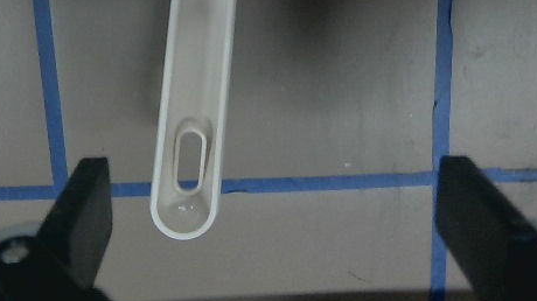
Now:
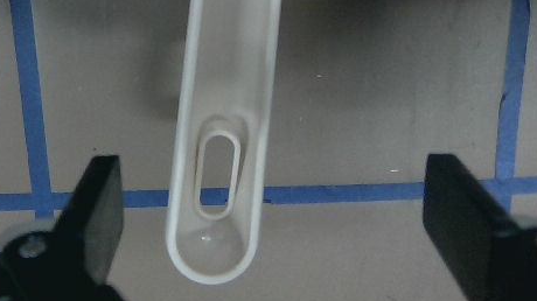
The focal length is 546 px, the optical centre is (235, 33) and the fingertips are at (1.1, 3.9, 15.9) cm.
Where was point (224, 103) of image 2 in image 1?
[194, 108]
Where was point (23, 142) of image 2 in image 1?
[47, 144]
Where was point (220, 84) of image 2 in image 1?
[190, 94]
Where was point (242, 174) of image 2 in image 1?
[208, 160]
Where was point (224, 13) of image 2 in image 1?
[193, 43]
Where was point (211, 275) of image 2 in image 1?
[184, 233]
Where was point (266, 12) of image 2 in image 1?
[223, 42]
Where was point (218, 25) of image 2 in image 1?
[188, 51]
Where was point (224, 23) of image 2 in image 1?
[193, 50]
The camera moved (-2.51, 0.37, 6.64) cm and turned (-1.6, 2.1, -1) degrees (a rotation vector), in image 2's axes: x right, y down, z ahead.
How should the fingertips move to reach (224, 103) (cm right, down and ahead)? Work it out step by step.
Match in image 1: (194, 108)
Lens distortion: small
With the camera's turn undone = (194, 108) rotated by (1.6, -2.1, 1) degrees = (173, 92)
Disparity in x = 173 − 224 = -51 px
Pixels from centre = 173 − 235 = -62 px
Depth = (focal length × move right − pixels from centre × move ahead) ÷ disparity = (546 × (-2.51) − (-62) × 6.64) ÷ (-51) = (-1370.46 − (-411.68)) ÷ (-51) = -958.78 ÷ (-51) = 18.8 cm
Right of the camera = (x − centre x) × depth ÷ focal length = (224 − 235) × 18.8 ÷ 546 = -0.4 cm
Down from the camera = (y − centre y) × depth ÷ focal length = (103 − 33) × 18.8 ÷ 546 = 2.4 cm
From the fingertips = (right, down, depth) − fingertips = (-0.4, 2.4, 18.8) − (1.1, 3.9, 15.9) = (-1.5, -1.5, 2.9) cm
If I closed now, would that point be between the fingertips? no
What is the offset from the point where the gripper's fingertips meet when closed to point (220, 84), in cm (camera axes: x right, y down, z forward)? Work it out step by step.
Match in image 1: (190, 94)
Lens distortion: small
With the camera's turn undone = (190, 94) rotated by (1.6, -2.1, 1) degrees = (169, 78)
Disparity in x = 169 − 220 = -51 px
Pixels from centre = 169 − 235 = -66 px
Depth = (focal length × move right − pixels from centre × move ahead) ÷ disparity = (546 × (-2.51) − (-66) × 6.64) ÷ (-51) = (-1370.46 − (-438.24)) ÷ (-51) = -932.22 ÷ (-51) = 18.3 cm
Right of the camera = (x − centre x) × depth ÷ focal length = (220 − 235) × 18.3 ÷ 546 = -0.5 cm
Down from the camera = (y − centre y) × depth ÷ focal length = (84 − 33) × 18.3 ÷ 546 = 1.7 cm
From the fingertips = (right, down, depth) − fingertips = (-0.5, 1.7, 18.3) − (1.1, 3.9, 15.9) = (-1.6, -2.2, 2.4) cm
If I closed now, would that point be between the fingertips? no
